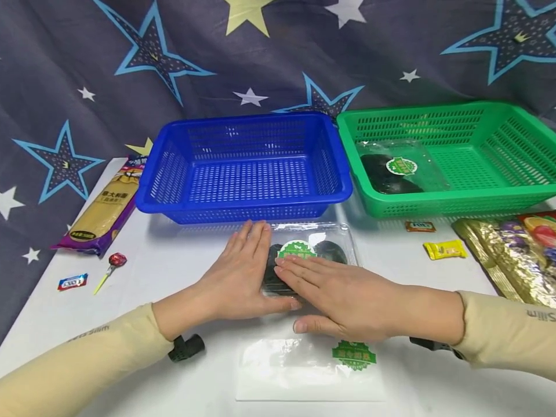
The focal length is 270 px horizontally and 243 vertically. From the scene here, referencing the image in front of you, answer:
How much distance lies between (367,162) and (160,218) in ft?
1.39

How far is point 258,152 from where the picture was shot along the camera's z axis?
62.8 centimetres

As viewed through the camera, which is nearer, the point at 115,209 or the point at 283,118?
the point at 115,209

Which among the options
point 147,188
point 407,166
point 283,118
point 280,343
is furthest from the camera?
point 283,118

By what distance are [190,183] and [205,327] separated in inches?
12.66

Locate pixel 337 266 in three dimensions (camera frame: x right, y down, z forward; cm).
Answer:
(7.5, 8.2, 35.2)

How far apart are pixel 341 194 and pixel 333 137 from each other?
6.05 inches

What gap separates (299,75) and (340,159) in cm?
18.6

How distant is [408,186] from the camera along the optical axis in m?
0.49

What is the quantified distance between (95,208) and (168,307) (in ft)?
1.14

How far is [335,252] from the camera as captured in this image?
407 mm

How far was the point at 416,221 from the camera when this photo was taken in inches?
19.62

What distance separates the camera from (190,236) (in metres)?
0.50

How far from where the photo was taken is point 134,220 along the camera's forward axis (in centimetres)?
52.2

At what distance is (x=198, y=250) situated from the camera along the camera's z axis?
48.2 centimetres

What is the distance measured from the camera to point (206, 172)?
59.9cm

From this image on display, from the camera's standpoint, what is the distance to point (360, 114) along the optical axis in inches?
22.40

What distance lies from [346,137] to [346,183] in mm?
124

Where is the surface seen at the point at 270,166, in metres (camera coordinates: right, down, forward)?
(-0.016, -0.103, 0.607)

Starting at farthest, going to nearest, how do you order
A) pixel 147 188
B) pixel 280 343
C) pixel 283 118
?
1. pixel 283 118
2. pixel 147 188
3. pixel 280 343

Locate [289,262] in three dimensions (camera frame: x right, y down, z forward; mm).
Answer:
(16, 83, 377)

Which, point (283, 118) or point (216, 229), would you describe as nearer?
point (216, 229)

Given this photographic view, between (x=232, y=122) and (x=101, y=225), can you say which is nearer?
(x=101, y=225)
